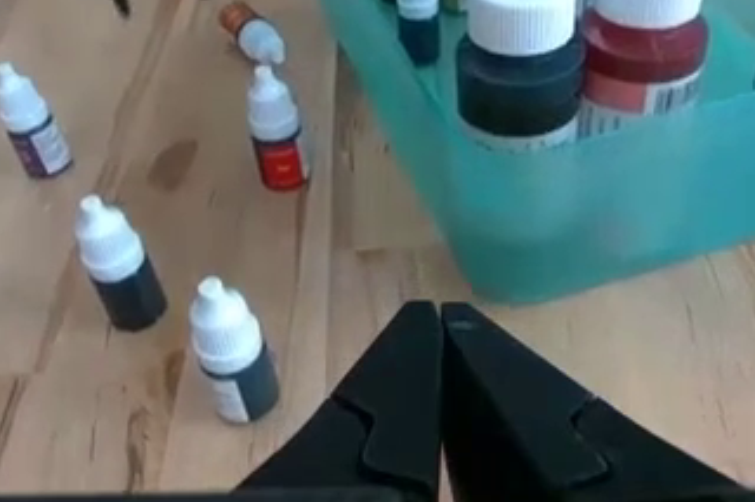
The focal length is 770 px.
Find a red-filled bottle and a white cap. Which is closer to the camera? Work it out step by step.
Red-filled bottle: pixel (645, 24), depth: about 19.6 cm
White cap: pixel (109, 241), depth: about 22.6 cm
Depths: 19.6 < 22.6
Closer to the camera: red-filled bottle
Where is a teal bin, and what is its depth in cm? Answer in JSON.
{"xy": [565, 218], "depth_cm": 21.0}
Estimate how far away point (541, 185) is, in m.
0.197
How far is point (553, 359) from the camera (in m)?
0.224
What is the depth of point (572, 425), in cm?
6.9
